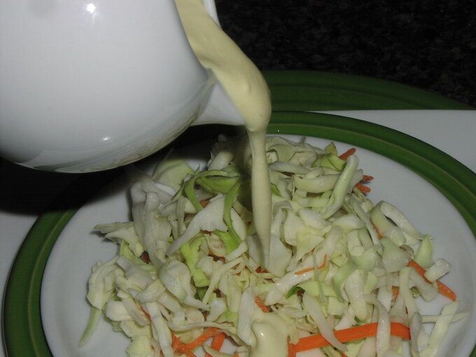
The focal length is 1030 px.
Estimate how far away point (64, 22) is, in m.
0.331
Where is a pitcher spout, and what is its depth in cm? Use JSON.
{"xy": [219, 109], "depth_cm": 38.6}
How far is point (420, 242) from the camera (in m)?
0.476
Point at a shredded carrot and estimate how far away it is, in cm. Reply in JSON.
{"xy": [351, 336], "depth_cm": 43.8}
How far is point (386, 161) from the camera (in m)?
0.505
